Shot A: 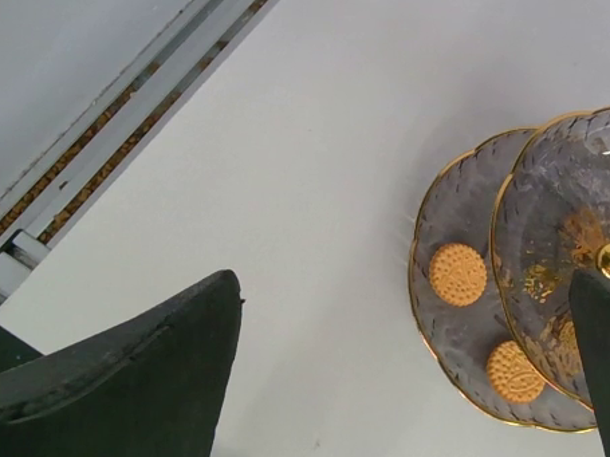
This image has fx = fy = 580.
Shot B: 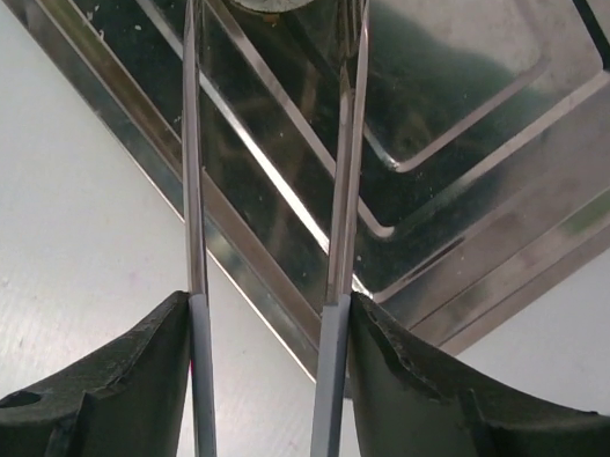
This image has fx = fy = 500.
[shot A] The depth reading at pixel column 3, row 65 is 0.40 m.
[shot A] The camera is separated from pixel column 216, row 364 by 0.14 m.
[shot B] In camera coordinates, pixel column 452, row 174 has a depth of 0.23 m.
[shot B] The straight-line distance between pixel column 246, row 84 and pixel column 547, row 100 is 0.13 m.
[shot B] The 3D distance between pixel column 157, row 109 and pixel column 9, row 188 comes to 0.07 m.
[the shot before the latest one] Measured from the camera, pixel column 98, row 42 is 0.47 m away.
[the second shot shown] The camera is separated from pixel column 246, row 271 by 0.23 m.
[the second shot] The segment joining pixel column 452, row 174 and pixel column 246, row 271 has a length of 0.10 m.
